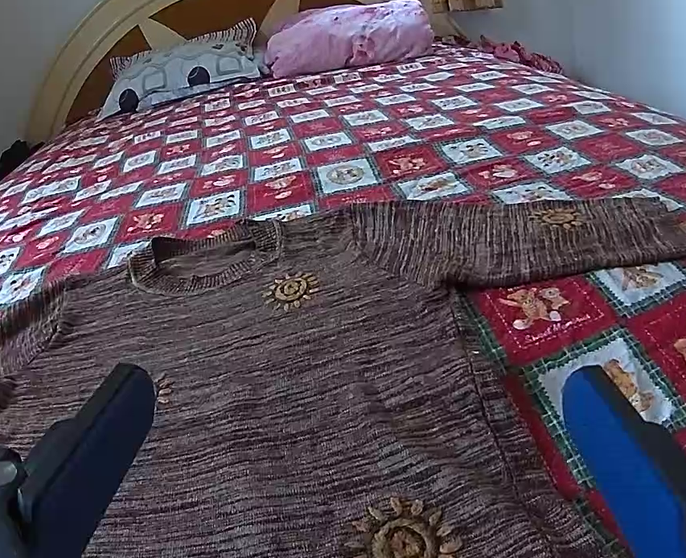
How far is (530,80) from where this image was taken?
1.043m

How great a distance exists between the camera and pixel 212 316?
1.431 ft

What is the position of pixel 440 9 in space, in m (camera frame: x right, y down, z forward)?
(0.401, -1.102, 1.792)

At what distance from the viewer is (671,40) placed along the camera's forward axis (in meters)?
1.402

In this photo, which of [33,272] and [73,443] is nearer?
[73,443]

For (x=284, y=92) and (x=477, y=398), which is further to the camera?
(x=284, y=92)

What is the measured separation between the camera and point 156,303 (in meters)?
0.469

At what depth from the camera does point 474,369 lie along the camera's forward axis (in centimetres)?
29.6

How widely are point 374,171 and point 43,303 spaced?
46.3 centimetres

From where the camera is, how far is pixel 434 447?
273 mm

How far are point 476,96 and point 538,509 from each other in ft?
2.972

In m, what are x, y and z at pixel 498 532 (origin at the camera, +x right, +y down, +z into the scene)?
(0.077, 0.131, 0.220)

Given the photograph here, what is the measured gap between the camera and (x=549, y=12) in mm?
1921

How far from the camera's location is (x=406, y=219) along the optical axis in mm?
510

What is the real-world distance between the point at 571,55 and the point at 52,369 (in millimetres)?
2435

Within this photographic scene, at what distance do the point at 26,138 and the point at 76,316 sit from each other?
1.861 metres

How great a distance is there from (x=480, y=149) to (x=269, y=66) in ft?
3.635

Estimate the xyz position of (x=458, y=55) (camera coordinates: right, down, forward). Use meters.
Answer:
(0.374, -0.714, 1.444)

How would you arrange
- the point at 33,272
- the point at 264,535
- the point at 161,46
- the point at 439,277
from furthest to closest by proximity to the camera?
the point at 161,46
the point at 33,272
the point at 439,277
the point at 264,535

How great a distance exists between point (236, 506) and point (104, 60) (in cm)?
198.5

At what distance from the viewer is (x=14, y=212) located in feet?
2.838

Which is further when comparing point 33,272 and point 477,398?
point 33,272

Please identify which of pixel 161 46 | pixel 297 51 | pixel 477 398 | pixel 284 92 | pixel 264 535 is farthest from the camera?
pixel 161 46
